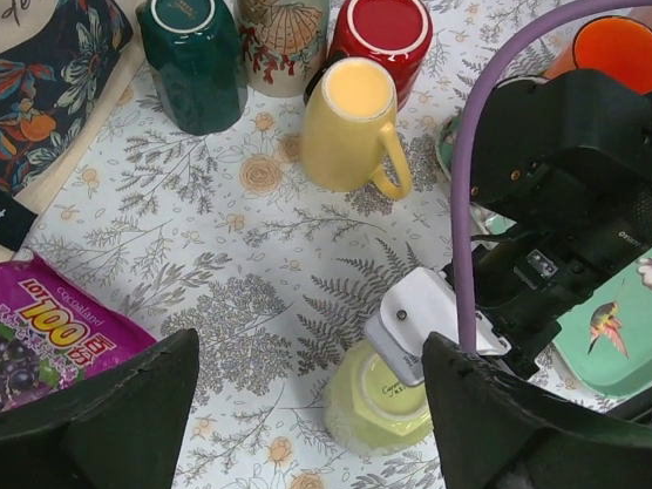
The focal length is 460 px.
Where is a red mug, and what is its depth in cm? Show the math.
Position in the image: (386, 29)
Opposite edges: (337, 23), (424, 59)
Span in the image = sqrt((424 - 337)**2 + (59 - 23)**2) = 94 px
Actual span ~ 7.9 cm
Distance from the camera = focal length * actual span / span in the image = 460 * 7.9 / 94 = 38.7 cm
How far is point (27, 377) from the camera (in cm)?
31.3
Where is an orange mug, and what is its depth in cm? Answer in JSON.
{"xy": [618, 47], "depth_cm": 41.0}
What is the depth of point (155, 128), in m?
0.434
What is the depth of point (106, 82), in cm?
40.9
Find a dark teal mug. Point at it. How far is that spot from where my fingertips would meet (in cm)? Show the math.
Where the fingertips would meet: at (307, 340), depth ~ 14.9 cm
Dark teal mug: at (190, 36), depth ~ 33.3 cm
Ahead = object depth - fingertip depth = 33.3 - 14.9 = 18.4 cm
Right of the fingertips ~ -8.8 cm
Down from the fingertips ~ -19.8 cm
Straight-line distance = sqrt(ahead**2 + right**2 + down**2) = sqrt(18.4**2 + (-8.8)**2 + (-19.8)**2) = 28.4 cm
